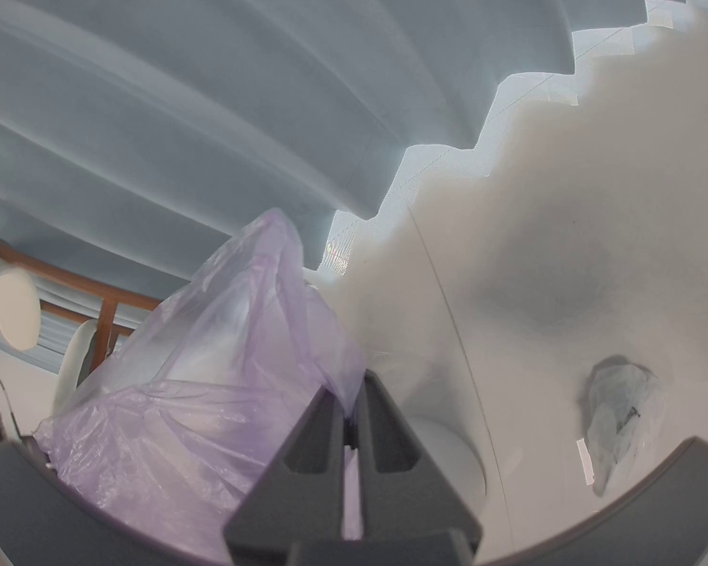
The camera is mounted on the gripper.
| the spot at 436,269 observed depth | 348 millimetres |
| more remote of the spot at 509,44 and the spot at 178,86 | the spot at 509,44 |
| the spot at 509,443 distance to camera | 220 millimetres |
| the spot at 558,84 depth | 227 millimetres |
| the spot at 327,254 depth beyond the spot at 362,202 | 167 millimetres |
